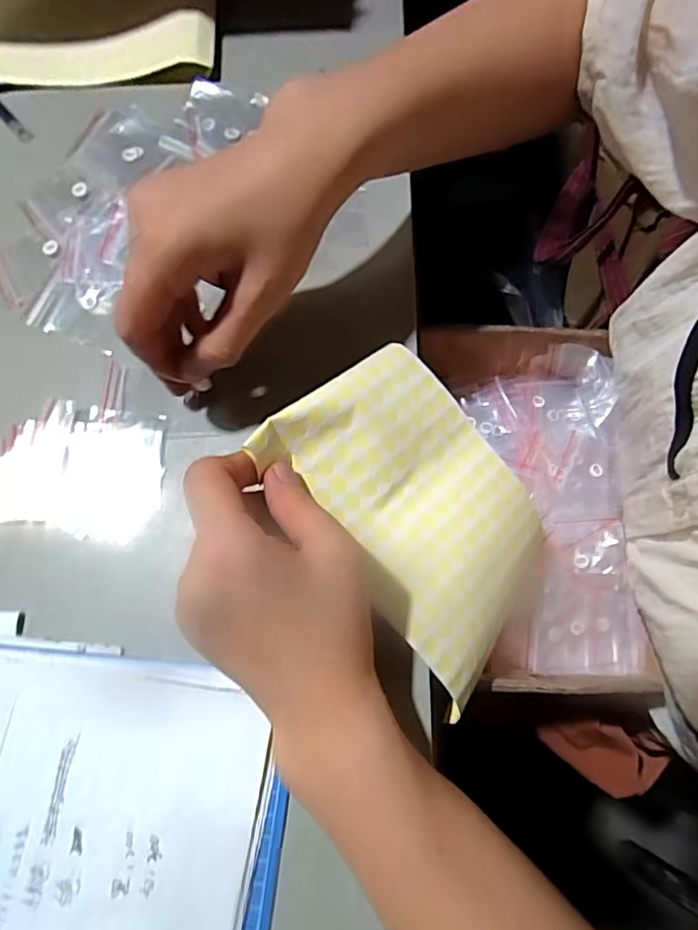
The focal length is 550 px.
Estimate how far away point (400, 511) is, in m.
0.31
